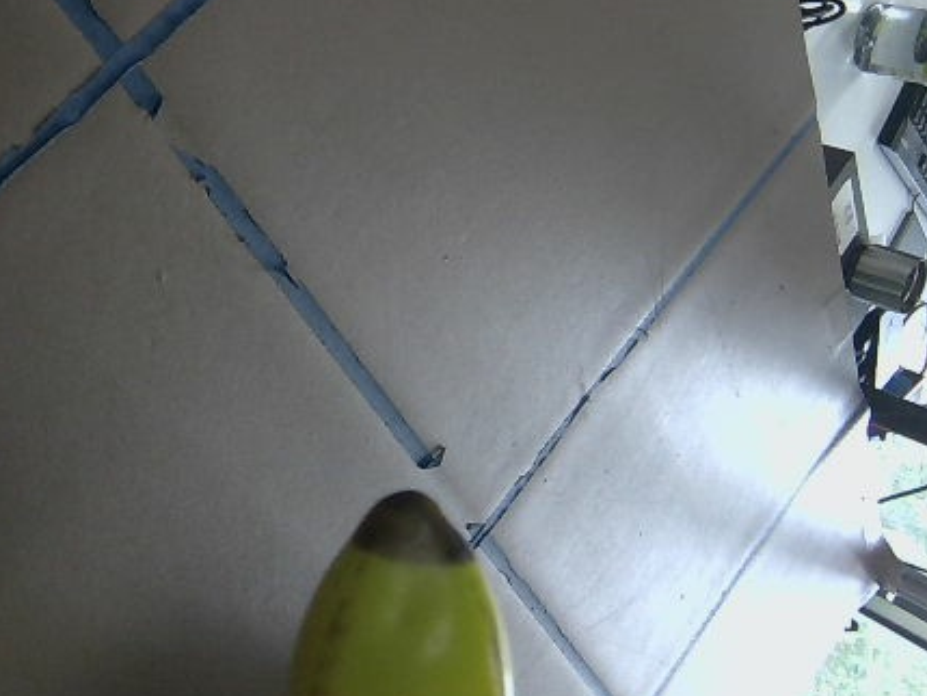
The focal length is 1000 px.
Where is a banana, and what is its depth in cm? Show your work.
Position in the image: (398, 664)
Endpoints: (303, 625), (502, 625)
Span in pixels = 502 - 303 = 199 px
True span ≈ 3.6 cm
Depth = focal length × true span / span in pixels = 1000 × 3.6 / 199 = 18.1 cm
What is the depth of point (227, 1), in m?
0.39
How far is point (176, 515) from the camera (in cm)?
45.4
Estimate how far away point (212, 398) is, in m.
0.45
